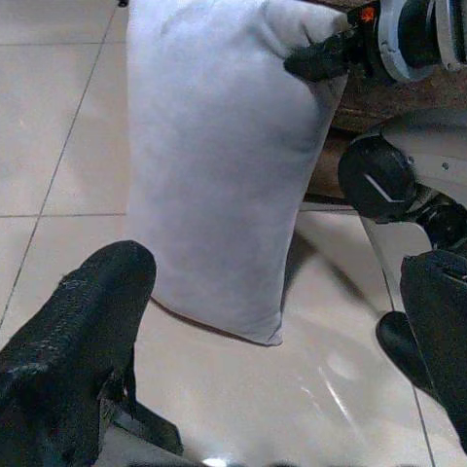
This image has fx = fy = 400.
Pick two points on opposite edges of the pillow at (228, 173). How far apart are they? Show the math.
Physical size ≈ 20.4 cm
Opposite edges: (131, 173), (311, 173)
Apparent size = 311 − 131 = 180 px
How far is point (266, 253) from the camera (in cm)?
46.8
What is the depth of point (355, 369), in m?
0.586
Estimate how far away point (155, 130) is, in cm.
41.1
